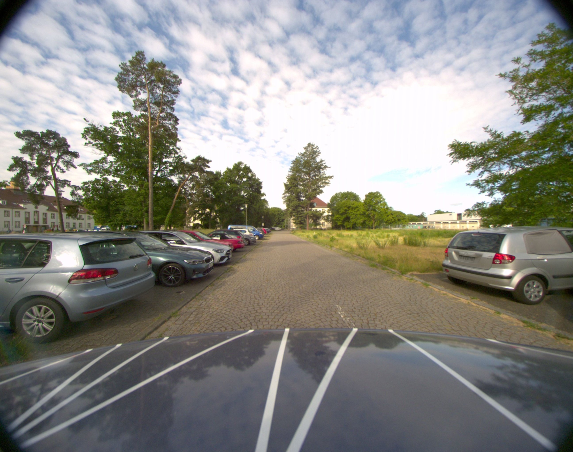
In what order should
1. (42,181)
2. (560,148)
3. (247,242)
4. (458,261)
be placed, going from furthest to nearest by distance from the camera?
(42,181)
(247,242)
(560,148)
(458,261)

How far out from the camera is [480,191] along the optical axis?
9835mm

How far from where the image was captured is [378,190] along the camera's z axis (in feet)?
186

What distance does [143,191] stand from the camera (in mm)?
41280

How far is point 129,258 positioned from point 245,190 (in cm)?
7094

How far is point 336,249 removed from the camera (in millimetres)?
14507

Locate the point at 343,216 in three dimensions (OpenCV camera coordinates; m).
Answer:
(19.88, -4.12, 71.29)

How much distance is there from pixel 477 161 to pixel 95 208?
283 ft

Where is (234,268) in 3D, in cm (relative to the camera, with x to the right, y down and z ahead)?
(-234, 174, 881)

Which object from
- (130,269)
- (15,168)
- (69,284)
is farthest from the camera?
(15,168)

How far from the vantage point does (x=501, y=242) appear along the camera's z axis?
4.10 meters

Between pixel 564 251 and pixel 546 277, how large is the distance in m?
0.76

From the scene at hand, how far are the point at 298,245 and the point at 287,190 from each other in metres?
59.1

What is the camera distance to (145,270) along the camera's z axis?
411 centimetres

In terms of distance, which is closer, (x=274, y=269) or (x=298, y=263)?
(x=274, y=269)

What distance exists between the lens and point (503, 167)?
7238 millimetres

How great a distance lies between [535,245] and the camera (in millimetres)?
3991

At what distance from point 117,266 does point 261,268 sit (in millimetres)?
5263

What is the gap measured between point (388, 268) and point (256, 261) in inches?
234

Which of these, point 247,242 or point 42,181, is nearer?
point 247,242

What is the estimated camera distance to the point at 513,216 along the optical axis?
7.42 meters

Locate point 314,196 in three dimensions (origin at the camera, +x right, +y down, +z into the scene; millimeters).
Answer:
(8234, -9881, 61675)

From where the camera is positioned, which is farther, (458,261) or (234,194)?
(234,194)
